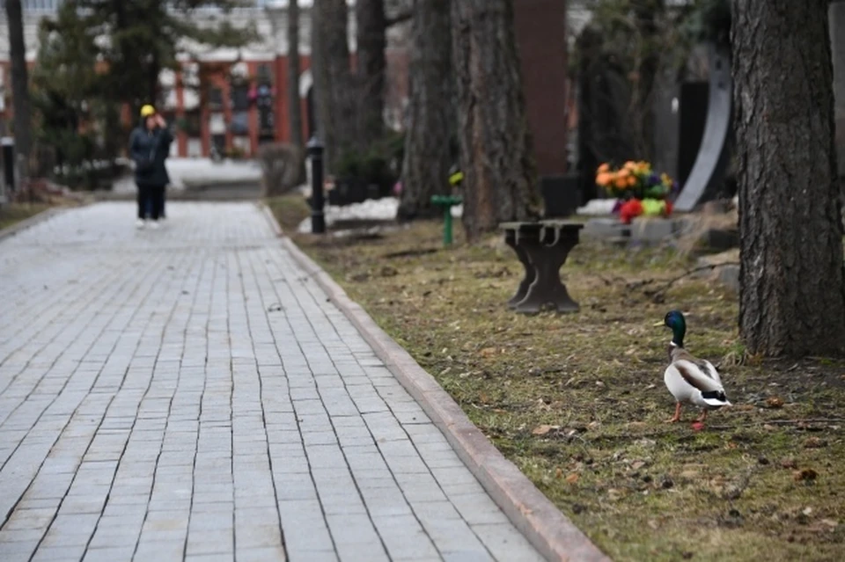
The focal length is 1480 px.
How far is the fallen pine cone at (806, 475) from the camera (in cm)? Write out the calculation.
Edges: (794, 475), (818, 475)
Real size ≈ 9.7 cm
Apparent size = 818 − 794 = 24 px
Distance from the camera = focal length × real size ÷ apparent size = 1480 × 9.7 ÷ 24 = 598.2 cm
